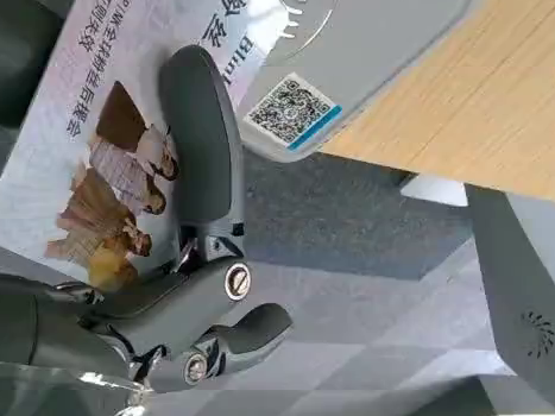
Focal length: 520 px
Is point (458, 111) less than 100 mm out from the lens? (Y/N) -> N
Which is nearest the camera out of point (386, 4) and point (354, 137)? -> point (386, 4)
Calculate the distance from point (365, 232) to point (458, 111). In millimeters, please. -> 1427 mm
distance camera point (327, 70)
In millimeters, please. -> 155 mm
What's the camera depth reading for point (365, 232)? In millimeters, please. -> 1636 mm
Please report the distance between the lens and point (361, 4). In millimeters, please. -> 140 mm
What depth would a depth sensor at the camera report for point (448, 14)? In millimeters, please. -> 149 mm
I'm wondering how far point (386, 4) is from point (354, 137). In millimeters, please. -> 84 mm
